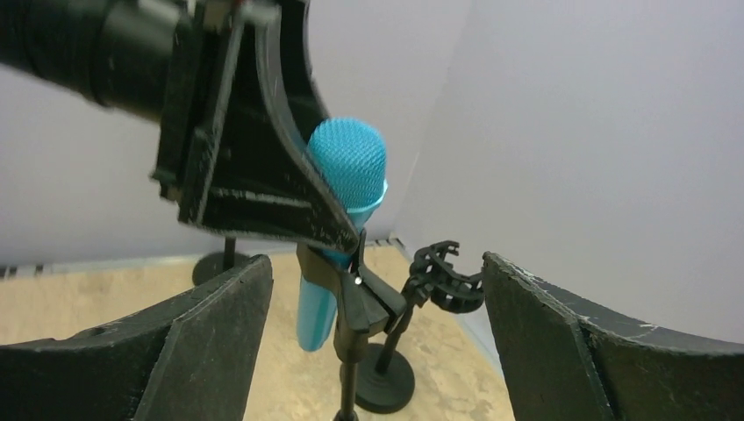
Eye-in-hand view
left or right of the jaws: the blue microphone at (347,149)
left
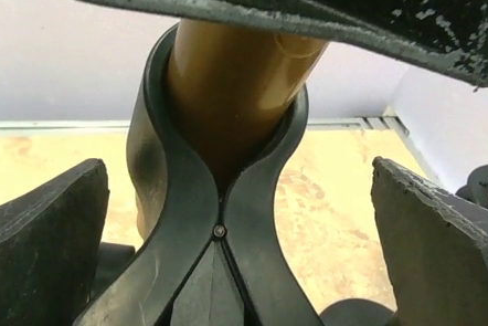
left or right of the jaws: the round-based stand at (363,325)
right
